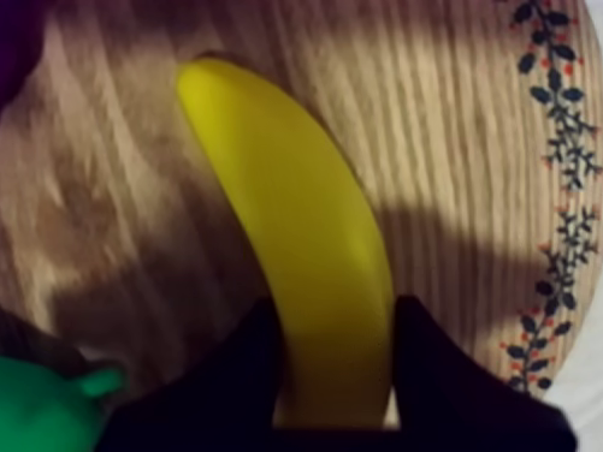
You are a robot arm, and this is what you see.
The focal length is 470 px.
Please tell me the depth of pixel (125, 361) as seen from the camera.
0.136 m

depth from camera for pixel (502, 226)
0.131 m

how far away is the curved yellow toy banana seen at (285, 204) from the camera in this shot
0.109 m

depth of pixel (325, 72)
0.120 m

